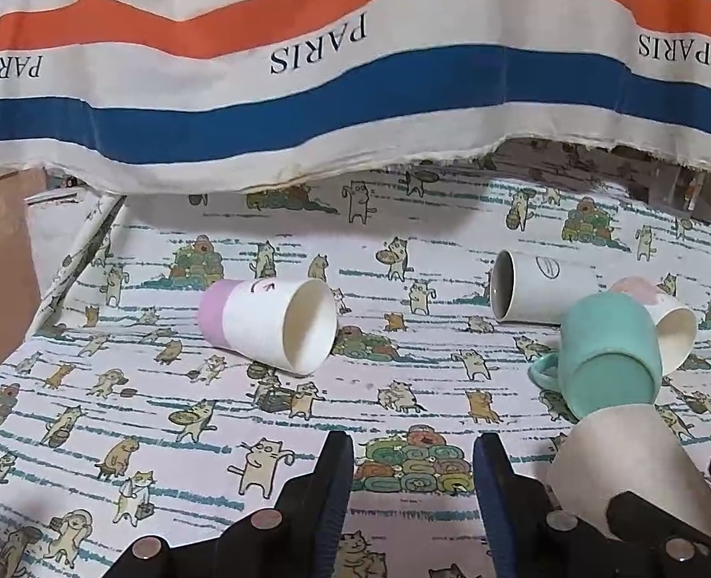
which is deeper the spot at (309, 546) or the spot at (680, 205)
the spot at (680, 205)
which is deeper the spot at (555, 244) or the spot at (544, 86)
the spot at (555, 244)
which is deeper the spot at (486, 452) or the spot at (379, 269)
the spot at (379, 269)
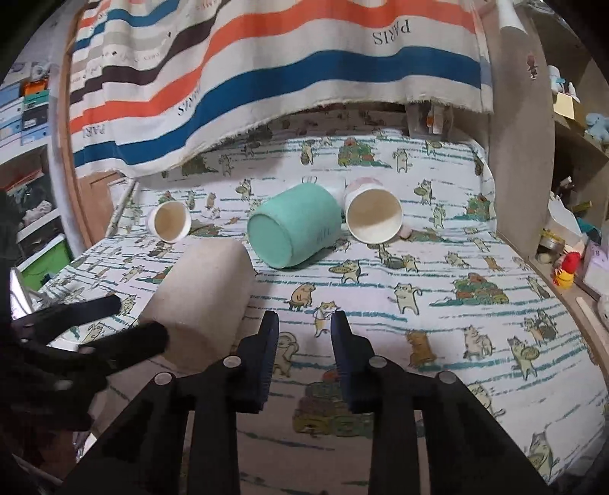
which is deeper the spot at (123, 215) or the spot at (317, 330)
the spot at (123, 215)
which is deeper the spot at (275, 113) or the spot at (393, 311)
the spot at (275, 113)
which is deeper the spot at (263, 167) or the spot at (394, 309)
the spot at (263, 167)
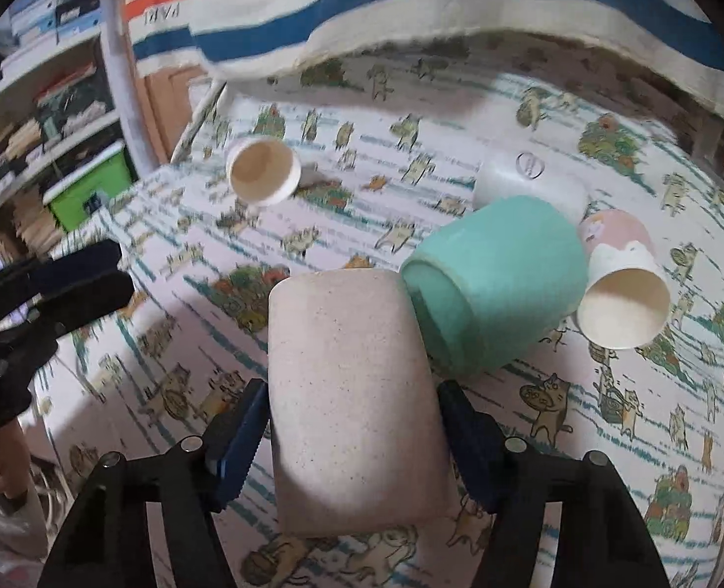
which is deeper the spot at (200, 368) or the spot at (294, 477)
the spot at (200, 368)
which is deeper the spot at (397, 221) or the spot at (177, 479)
the spot at (397, 221)
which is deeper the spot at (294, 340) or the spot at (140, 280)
the spot at (140, 280)
